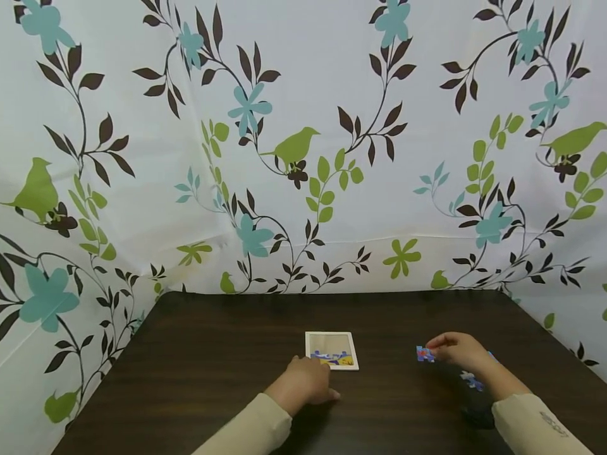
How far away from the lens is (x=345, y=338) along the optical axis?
0.691 metres

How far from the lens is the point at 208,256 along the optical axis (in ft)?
2.511

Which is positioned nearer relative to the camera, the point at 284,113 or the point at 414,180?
the point at 284,113

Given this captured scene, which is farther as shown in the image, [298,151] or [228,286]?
[228,286]

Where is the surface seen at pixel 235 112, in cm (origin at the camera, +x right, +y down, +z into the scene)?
(-12.1, -22.6, 50.8)

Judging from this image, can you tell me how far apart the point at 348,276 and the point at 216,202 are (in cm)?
39.0

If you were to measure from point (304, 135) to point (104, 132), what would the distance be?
345 mm

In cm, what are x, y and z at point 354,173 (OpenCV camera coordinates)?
(10.3, -12.4, 59.7)

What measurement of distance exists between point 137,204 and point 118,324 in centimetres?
29.9

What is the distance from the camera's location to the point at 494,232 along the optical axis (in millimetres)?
718

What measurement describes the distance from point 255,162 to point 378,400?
1.803ft

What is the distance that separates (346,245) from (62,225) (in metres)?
0.536

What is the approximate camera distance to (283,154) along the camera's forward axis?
1.836 ft

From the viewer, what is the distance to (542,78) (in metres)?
0.552

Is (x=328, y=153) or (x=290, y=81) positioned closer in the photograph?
(x=290, y=81)

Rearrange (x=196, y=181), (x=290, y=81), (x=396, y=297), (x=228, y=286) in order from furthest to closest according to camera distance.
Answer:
(x=396, y=297)
(x=228, y=286)
(x=196, y=181)
(x=290, y=81)

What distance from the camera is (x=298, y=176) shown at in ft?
1.919

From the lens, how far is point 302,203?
24.26 inches

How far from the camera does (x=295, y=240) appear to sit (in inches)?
26.15

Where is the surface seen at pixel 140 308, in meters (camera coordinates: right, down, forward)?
(-0.412, 0.226, 0.714)

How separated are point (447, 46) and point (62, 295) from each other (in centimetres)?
77.6

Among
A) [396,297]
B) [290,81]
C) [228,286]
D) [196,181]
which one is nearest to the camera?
[290,81]

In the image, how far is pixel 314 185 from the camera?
601mm
